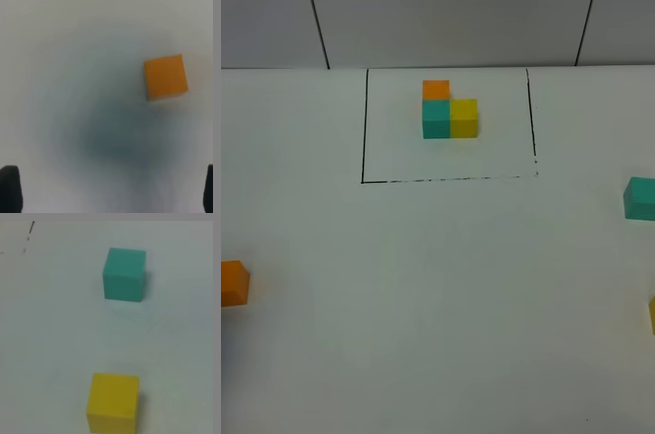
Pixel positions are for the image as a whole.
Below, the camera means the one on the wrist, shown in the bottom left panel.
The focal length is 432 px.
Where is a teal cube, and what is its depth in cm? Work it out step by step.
Location: (125, 274)
Opposite edges: (122, 300), (126, 249)
Apparent size = sqrt((126 - 122)^2 + (300 - 249)^2) = 51 px
Actual size ≈ 4.9 cm
Distance from the camera = focal length * actual size / apparent size = 432 * 4.9 / 51 = 41.5 cm
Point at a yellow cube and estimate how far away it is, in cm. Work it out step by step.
Location: (113, 403)
Opposite edges: (87, 403), (137, 406)
Apparent size = sqrt((137 - 87)^2 + (406 - 403)^2) = 50 px
Actual size ≈ 3.7 cm
Distance from the camera = focal length * actual size / apparent size = 432 * 3.7 / 50 = 32.0 cm
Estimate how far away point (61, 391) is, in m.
0.372
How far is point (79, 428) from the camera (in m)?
0.350
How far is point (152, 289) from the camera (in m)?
0.440
